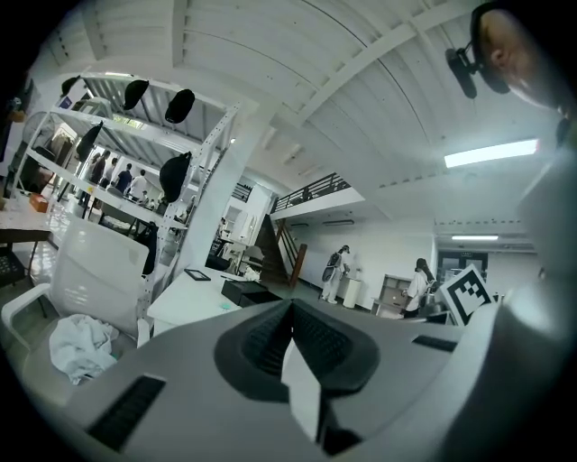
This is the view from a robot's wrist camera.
What's the depth of the surface at column 227, row 213 in this frame?
Options: 18.6 feet | 29.5 feet | 11.8 feet
Answer:
18.6 feet
How far away does the surface at column 344, row 285 sit from the point where this was shot?
Options: 18.0 feet | 10.7 feet
Answer:
10.7 feet
Which of the surface at column 222, row 192 and the surface at column 383, row 194 is at the greater distance from the camera?
Options: the surface at column 383, row 194 | the surface at column 222, row 192
Answer:
the surface at column 383, row 194
Which sits in front relative to the camera, the surface at column 288, row 189 or the surface at column 200, row 276?
Options: the surface at column 288, row 189 | the surface at column 200, row 276
Answer:
the surface at column 200, row 276
Give me the depth of the surface at column 286, row 287.
Options: 11.3 feet | 6.9 feet | 4.2 feet | 18.7 feet
Answer:
11.3 feet
I want to know how far the surface at column 222, row 192 is from the surface at column 200, row 276.
Options: 0.5 feet | 1.1 feet | 2.4 feet
Answer:
2.4 feet
